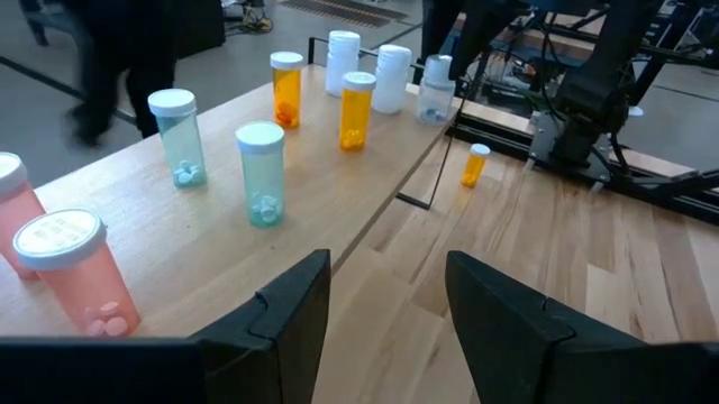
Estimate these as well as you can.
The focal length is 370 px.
Looking at a see-through print of this image from behind, is the small orange bottle @ <285, 61> to the left or right of the pink bottle @ <58, 242>?
left
Should I tell a person facing the camera to turn to their left from the small orange bottle @ <285, 61> to find the pink bottle @ <58, 242>?
no
Which side of the photo, top or bottom, should a crop start from so that the pink bottle @ <58, 242> disappears before the small orange bottle @ <285, 61>?
bottom
